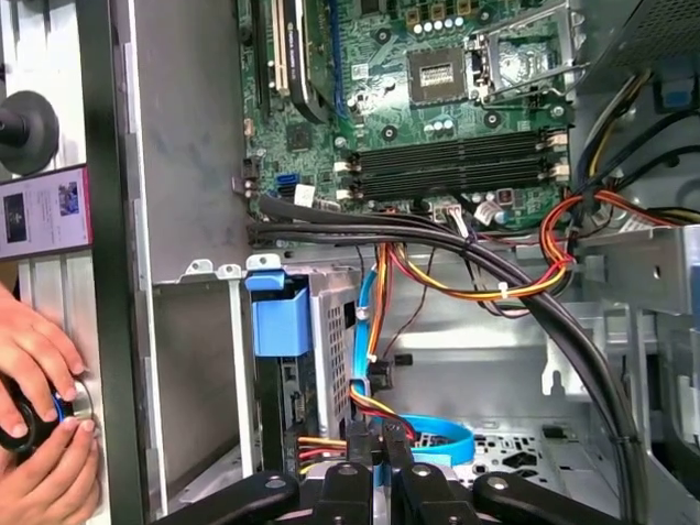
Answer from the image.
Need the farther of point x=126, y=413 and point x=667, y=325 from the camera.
point x=667, y=325
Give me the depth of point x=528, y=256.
12.3 inches
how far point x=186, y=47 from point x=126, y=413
9.3 inches
